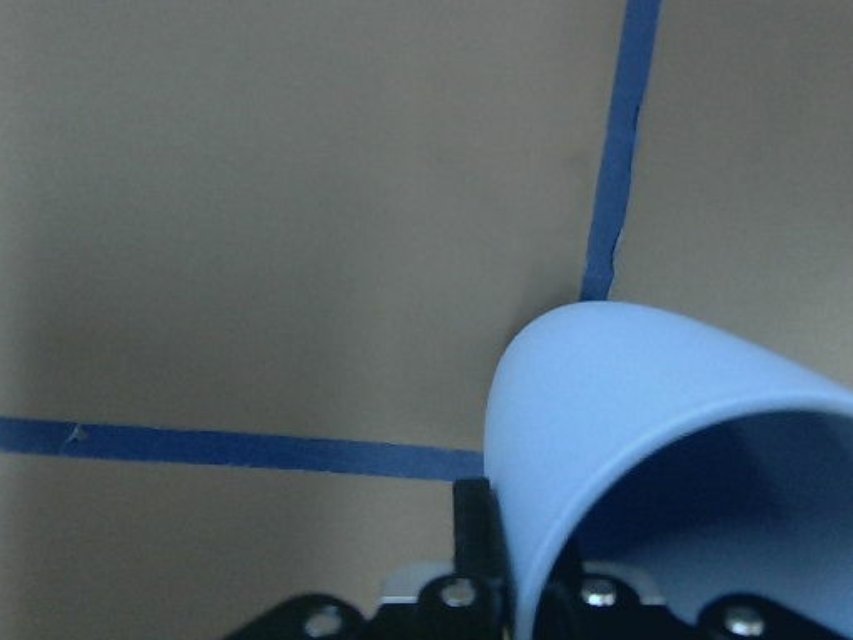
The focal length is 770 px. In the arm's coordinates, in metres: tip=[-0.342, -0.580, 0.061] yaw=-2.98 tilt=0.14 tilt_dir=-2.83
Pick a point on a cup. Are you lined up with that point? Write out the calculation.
Cup: at (833, 510)
Going straight down, the gripper lands at: (455, 428)
Gap right in the picture ~ 0.066 m
Gap up in the picture ~ 0.003 m
Picture right, in the arm's axes = (cos(yaw), sin(yaw)) = (cos(-2.98), sin(-2.98)) = (-0.987, -0.161)
Picture up, in the arm's axes = (-sin(yaw), cos(yaw)) = (0.161, -0.987)
Move = gap right * picture right + gap up * picture up = 0.066 * (-0.987, -0.161) + 0.003 * (0.161, -0.987) = (-0.065, -0.014) m
New position = tip + move = (-0.342, -0.580) + (-0.065, -0.014) = (-0.407, -0.594) m
Distance to move = sqrt((-0.065)**2 + (-0.014)**2) = 0.066 m
Lined up (within 0.02 m)? 0.066 >= 0.02, so no
